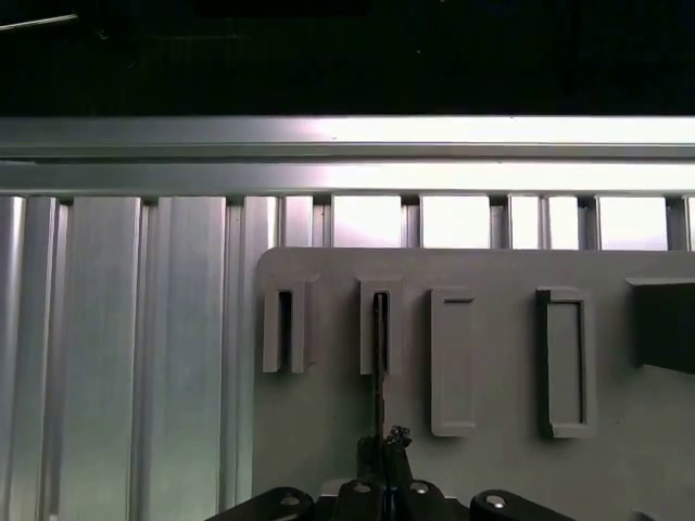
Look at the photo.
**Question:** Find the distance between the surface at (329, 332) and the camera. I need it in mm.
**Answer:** Somewhere near 182mm.

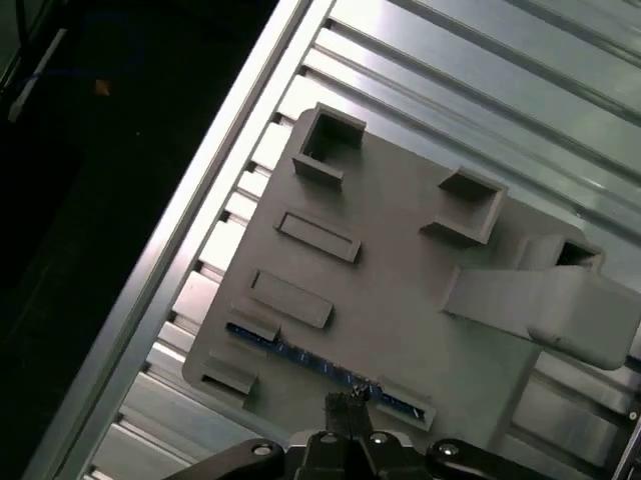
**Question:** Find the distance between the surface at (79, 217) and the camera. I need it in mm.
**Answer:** Somewhere near 1054mm.

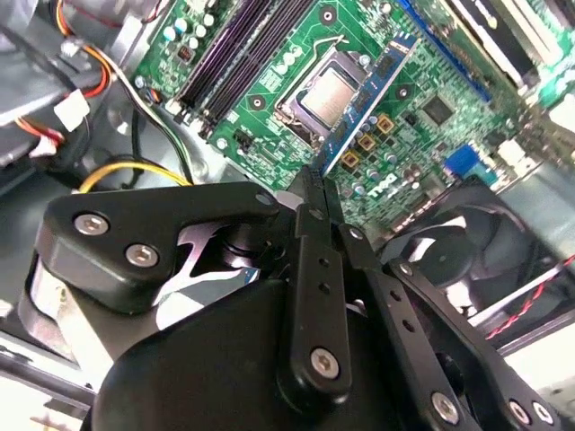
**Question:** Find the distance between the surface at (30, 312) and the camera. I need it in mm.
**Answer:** Somewhere near 82mm.

